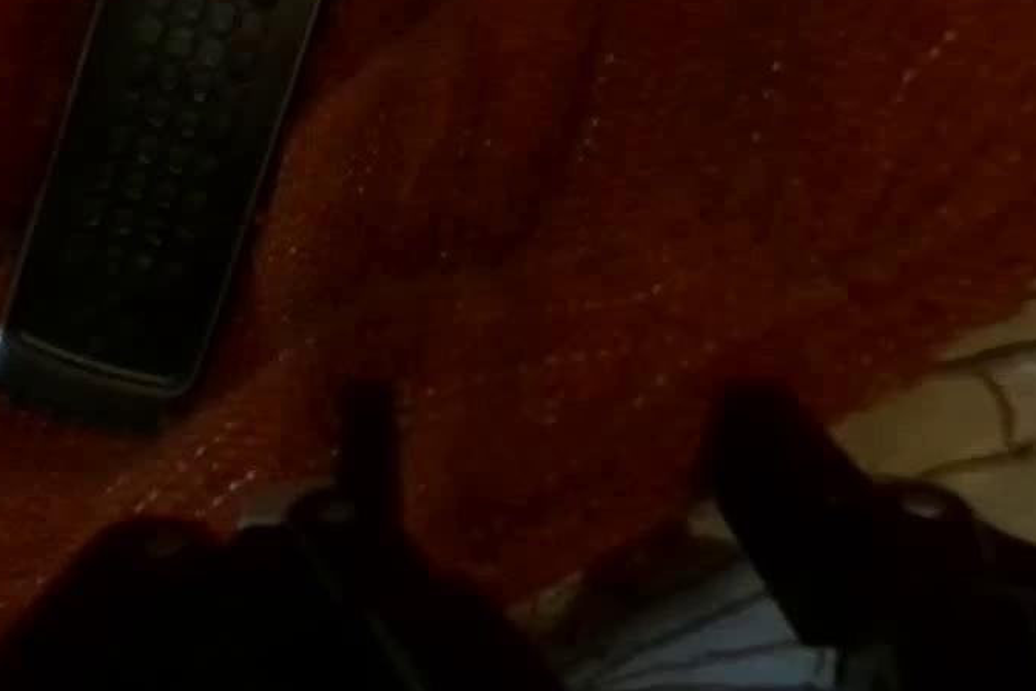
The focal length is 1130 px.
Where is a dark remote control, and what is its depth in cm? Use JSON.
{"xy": [170, 111], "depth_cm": 26.9}
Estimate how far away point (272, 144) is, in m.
0.272
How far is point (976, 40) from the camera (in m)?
0.185
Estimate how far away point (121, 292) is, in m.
0.273
